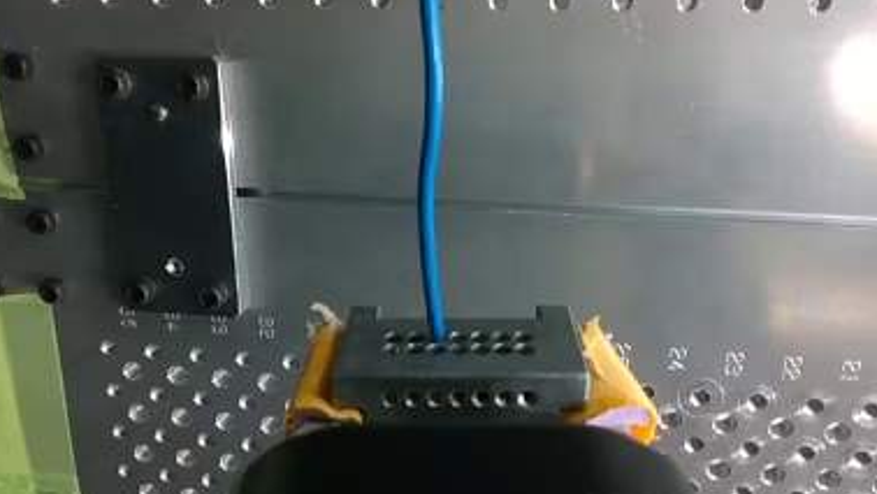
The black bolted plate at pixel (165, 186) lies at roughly 10.5 in from the camera.
